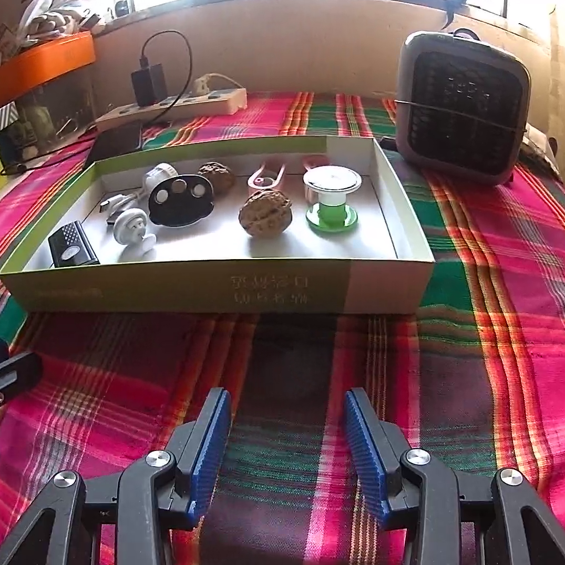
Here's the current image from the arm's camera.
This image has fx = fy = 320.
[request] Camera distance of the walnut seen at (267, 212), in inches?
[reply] Its depth is about 6.9in.
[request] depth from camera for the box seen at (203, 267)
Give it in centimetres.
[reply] Roughly 13.3cm.
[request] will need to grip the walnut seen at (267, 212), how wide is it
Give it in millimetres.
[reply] It measures about 30mm.
